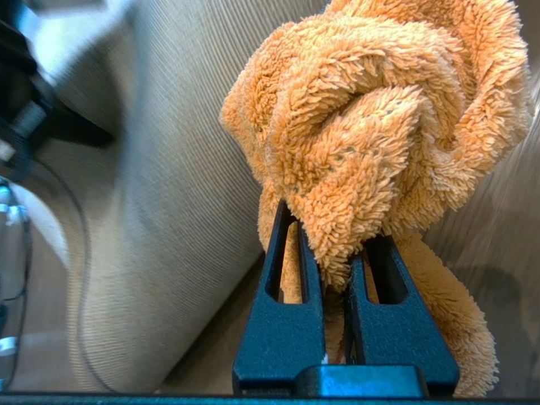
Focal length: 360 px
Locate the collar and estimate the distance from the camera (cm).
I can't see the collar here.

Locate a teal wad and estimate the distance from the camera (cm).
The camera can't see the teal wad from here.

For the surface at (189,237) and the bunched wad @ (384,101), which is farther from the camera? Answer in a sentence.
Of the surface at (189,237) and the bunched wad @ (384,101), the one with the larger depth is the surface at (189,237).

